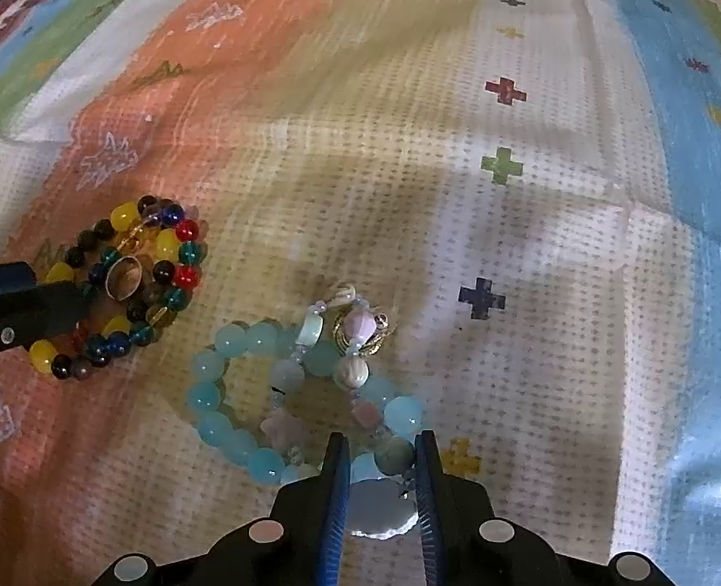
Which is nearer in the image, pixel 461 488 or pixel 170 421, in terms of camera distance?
pixel 461 488

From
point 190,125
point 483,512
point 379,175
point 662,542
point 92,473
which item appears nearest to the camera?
point 483,512

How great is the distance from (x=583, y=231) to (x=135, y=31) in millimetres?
311

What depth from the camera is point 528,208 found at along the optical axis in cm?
16.0

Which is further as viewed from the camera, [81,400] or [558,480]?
[81,400]

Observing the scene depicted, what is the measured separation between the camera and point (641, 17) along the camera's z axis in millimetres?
248

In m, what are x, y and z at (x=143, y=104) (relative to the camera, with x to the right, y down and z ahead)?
(-0.118, -0.105, 0.205)

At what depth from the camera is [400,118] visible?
182 mm

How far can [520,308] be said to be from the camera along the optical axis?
0.145 m

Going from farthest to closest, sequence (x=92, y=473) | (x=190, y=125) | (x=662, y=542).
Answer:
(x=190, y=125), (x=92, y=473), (x=662, y=542)

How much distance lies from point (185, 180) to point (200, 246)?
0.038 metres

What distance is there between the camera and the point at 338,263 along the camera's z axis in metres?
0.158

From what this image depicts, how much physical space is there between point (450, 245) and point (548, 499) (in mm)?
93

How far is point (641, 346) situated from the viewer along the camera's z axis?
134 mm

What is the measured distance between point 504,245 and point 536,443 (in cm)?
7.1

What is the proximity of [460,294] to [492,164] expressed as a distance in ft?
0.197

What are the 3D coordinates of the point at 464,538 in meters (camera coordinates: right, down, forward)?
(0.019, 0.046, 0.073)

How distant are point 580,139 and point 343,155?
107mm

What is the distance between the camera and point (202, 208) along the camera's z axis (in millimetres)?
175

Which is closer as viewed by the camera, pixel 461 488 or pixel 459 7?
pixel 461 488

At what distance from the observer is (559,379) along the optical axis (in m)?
0.132

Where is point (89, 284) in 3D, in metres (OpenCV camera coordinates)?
(-0.114, -0.007, 0.163)

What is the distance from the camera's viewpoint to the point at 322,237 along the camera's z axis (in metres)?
0.163
